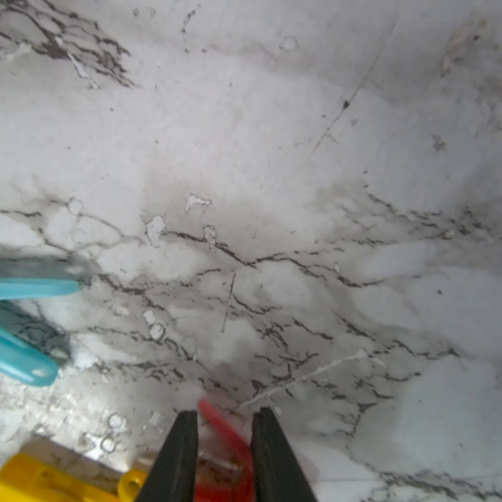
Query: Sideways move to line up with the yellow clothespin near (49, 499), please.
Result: Left by 5.4 centimeters.
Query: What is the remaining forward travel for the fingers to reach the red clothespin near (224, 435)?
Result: 0.7 centimeters.
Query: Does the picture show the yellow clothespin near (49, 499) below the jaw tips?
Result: Yes.
